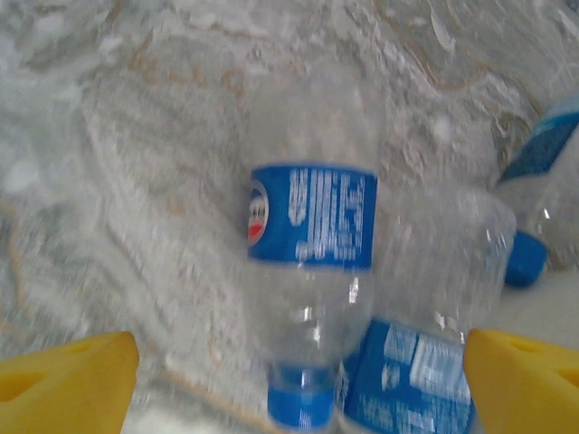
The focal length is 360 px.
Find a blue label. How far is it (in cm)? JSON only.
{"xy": [312, 212], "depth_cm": 13.8}
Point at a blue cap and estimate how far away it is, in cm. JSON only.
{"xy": [527, 259], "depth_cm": 20.3}
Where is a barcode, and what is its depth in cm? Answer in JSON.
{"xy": [437, 374], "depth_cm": 14.7}
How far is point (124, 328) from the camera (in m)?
0.16
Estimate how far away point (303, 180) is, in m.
0.14
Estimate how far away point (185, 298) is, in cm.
17.4
